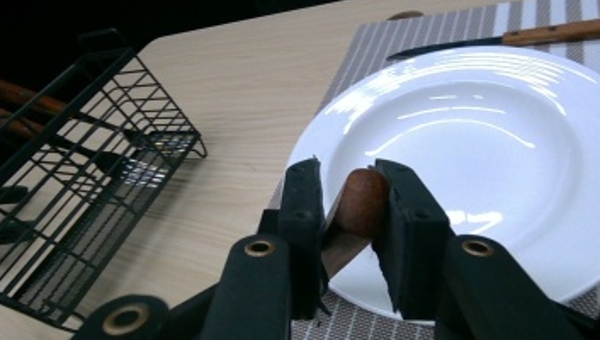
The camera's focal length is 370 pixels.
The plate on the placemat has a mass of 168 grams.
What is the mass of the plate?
168 grams
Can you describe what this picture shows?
A robot gripper is over a light wooden table with a white plate on a striped placemat, a knife beside the plate and a wire basket on the left.
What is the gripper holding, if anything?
A utensil with a brown wooden handle
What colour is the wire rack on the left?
Black
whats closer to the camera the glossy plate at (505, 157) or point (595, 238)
Point (595, 238)
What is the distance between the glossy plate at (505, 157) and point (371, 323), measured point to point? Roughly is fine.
About 139 millimeters
